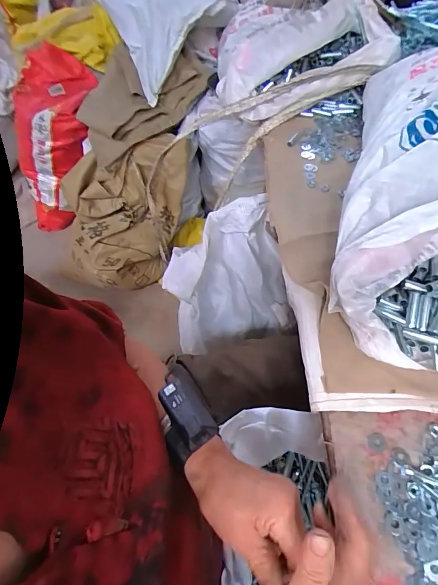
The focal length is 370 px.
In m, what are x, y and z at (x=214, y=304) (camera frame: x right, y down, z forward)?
(-0.010, 0.027, 0.817)

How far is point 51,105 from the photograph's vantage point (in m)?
0.953

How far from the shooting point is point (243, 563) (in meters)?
0.459

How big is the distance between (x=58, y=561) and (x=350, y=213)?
0.467m

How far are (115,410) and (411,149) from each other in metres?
0.462

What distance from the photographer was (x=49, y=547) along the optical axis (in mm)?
227

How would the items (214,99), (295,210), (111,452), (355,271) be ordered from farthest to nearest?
(214,99) > (295,210) > (355,271) > (111,452)

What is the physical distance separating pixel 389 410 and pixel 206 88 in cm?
87.4

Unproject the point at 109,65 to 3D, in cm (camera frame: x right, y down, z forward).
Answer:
(-29.8, -61.8, 100.9)

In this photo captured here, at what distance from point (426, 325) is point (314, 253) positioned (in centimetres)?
18.4

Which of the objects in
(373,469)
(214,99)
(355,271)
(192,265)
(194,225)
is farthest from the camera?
(194,225)

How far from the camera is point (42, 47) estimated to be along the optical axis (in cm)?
95.7

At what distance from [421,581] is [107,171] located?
3.137 feet

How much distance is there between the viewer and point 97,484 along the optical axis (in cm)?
27.1

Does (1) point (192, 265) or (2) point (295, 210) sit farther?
(1) point (192, 265)

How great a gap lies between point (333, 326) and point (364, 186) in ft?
0.612

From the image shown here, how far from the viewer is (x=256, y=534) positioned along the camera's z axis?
315 mm

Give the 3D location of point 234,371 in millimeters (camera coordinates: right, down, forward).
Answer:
(25, 128, 599)

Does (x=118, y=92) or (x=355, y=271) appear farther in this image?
(x=118, y=92)

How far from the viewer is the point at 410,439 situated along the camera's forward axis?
41.7cm

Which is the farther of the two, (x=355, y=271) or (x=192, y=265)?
(x=192, y=265)

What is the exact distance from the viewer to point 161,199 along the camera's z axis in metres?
1.007

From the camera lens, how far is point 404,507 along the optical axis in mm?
380
